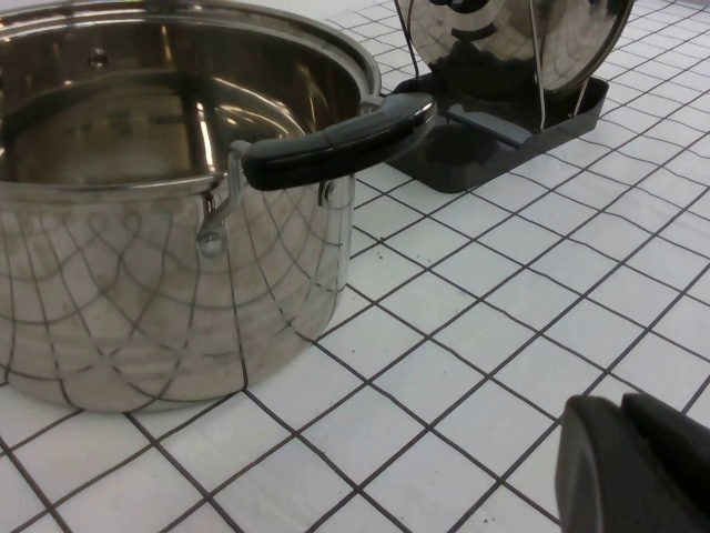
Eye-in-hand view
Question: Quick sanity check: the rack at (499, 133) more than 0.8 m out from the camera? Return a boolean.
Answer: False

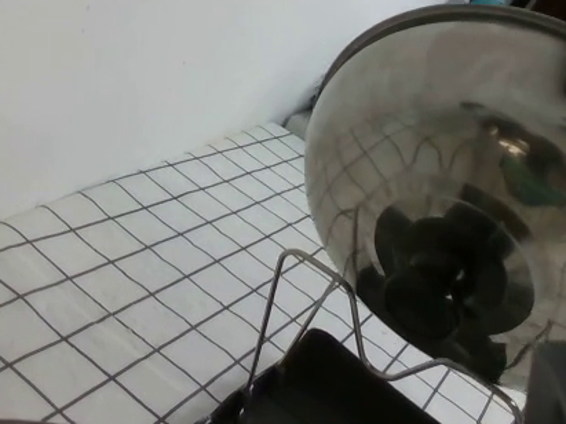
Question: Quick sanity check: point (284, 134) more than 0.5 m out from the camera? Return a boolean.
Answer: True

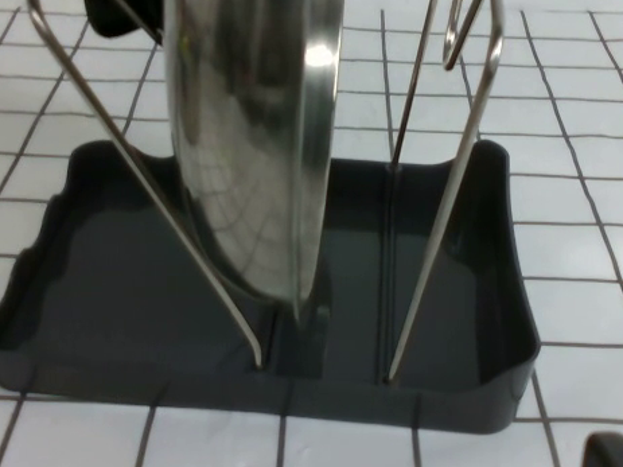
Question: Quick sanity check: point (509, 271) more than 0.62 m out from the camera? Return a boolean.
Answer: False

